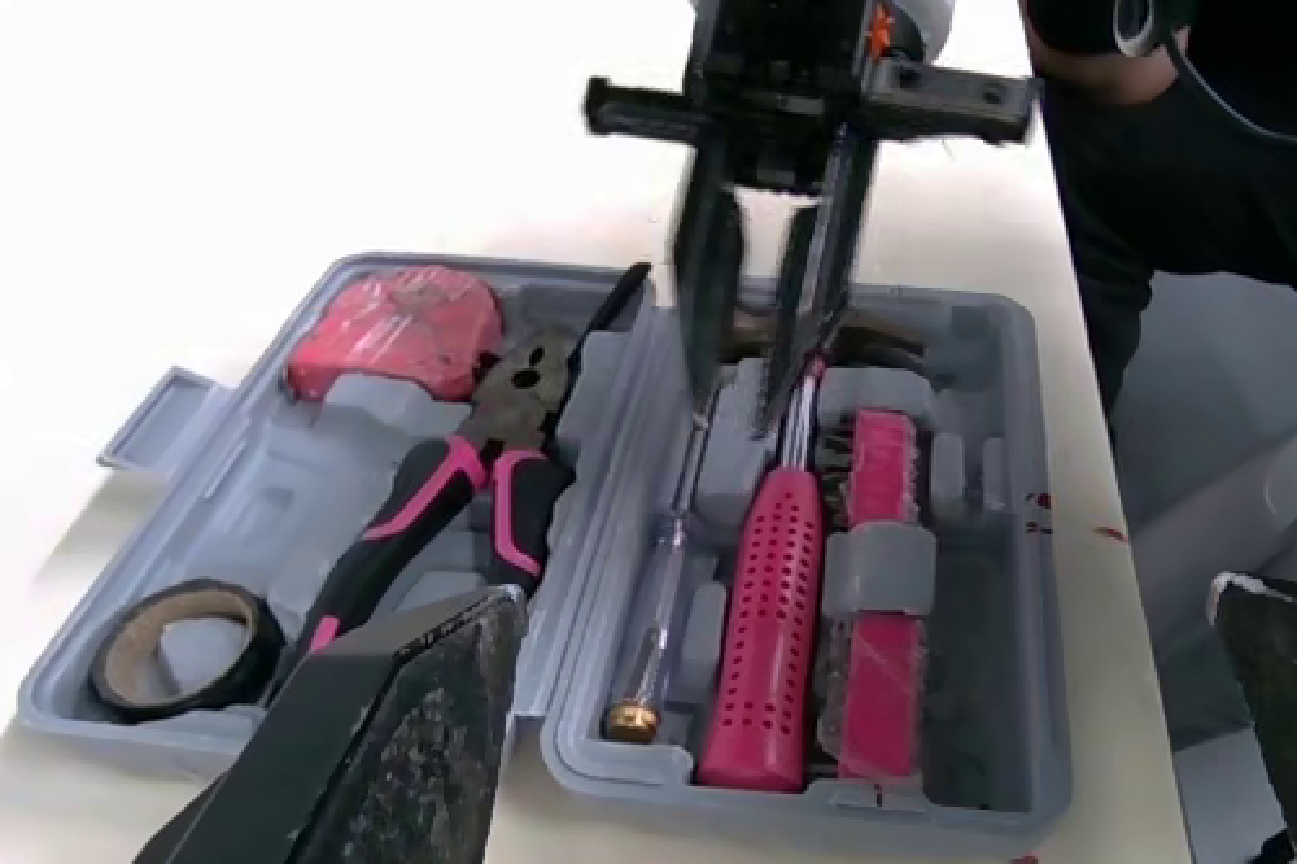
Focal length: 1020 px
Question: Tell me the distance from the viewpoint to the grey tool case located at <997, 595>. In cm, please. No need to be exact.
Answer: 27 cm or so.

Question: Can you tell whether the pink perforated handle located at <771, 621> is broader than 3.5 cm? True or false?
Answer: false

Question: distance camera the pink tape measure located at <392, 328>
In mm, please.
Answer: Estimated at 328 mm.

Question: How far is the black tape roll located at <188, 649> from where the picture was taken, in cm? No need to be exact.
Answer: About 25 cm from the camera.

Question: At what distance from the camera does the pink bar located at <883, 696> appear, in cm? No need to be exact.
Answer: I'd say 24 cm.

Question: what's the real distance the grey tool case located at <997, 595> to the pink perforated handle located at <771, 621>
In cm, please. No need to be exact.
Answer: Roughly 6 cm in a straight line.

